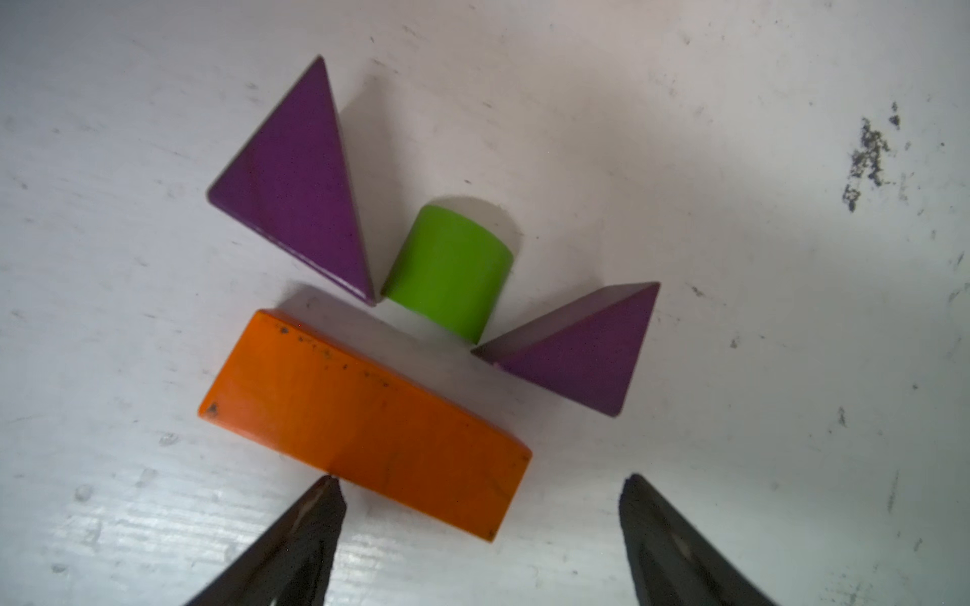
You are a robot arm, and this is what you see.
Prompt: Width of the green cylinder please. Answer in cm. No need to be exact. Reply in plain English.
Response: My estimate is 3 centimeters.

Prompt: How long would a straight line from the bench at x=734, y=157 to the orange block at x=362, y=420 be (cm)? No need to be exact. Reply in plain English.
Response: roughly 18 centimeters

